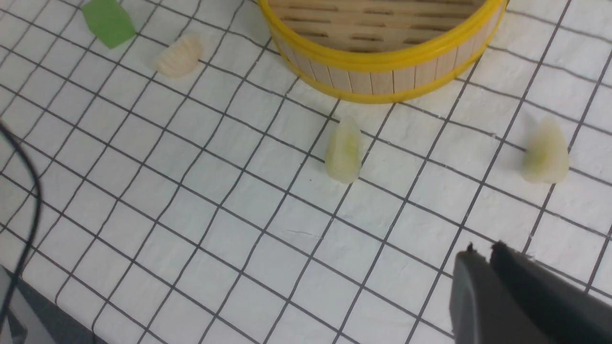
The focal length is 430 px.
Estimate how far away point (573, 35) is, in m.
0.376
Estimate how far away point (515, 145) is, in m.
0.358
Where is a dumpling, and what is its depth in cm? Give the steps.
Pixel: (175, 62)
Opposite edges: (162, 73), (200, 42)
Size in pixels = √((200 - 162)² + (73 - 42)²) = 49 px
True size ≈ 5.1 cm
Depth = focal length · true size / size in pixels = 430 · 5.1 / 49 = 44.8 cm
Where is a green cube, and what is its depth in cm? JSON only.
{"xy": [107, 17], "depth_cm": 44.3}
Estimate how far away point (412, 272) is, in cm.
34.3
